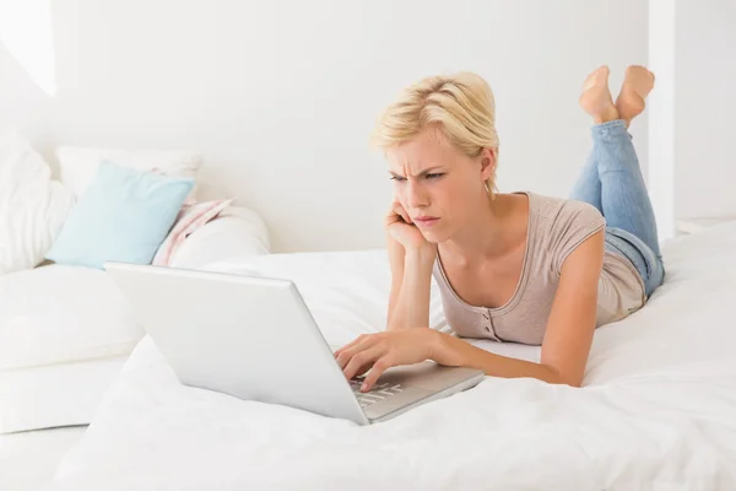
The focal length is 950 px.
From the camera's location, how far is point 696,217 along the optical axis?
3479 millimetres

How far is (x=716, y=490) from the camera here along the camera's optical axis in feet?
3.90

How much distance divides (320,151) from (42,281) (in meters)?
1.40

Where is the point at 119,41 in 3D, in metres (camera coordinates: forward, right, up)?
(3.91, -1.03, 0.84)

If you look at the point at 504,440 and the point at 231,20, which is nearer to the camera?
the point at 504,440

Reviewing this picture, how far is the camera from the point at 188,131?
13.1 ft

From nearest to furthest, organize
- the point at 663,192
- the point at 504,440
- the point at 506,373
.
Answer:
the point at 504,440
the point at 506,373
the point at 663,192

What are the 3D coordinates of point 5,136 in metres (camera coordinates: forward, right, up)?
(3.68, -1.41, 0.42)

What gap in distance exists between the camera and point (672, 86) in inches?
135

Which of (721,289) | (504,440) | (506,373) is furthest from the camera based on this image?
(721,289)

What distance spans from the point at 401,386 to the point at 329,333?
470 millimetres

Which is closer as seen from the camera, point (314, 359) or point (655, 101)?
point (314, 359)

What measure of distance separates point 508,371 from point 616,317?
1.85 feet

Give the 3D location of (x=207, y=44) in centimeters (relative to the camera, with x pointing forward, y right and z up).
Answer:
(394, -67, 83)

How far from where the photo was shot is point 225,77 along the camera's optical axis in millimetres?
3973

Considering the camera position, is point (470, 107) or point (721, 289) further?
point (721, 289)

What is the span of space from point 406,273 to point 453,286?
0.39ft

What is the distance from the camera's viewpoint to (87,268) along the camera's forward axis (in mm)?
3316

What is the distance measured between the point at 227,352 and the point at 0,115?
9.53ft

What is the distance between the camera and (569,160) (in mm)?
4160

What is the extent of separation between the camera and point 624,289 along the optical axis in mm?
2086

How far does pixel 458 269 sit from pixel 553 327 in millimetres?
336

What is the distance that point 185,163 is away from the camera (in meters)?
3.75
